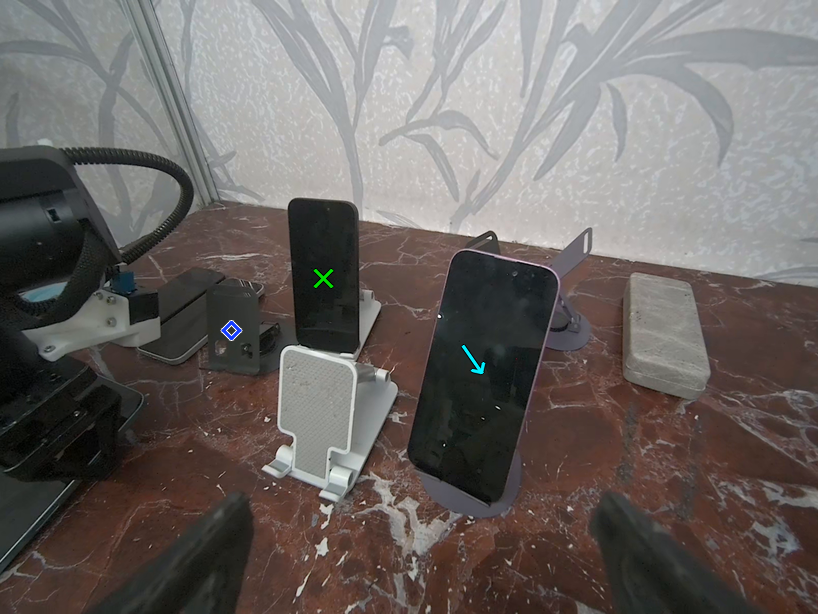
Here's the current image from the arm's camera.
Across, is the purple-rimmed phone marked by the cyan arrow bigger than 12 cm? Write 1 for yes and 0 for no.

0

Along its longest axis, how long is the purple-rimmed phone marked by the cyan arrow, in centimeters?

18.1 cm

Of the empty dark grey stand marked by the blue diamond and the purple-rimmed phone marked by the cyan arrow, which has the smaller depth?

the purple-rimmed phone

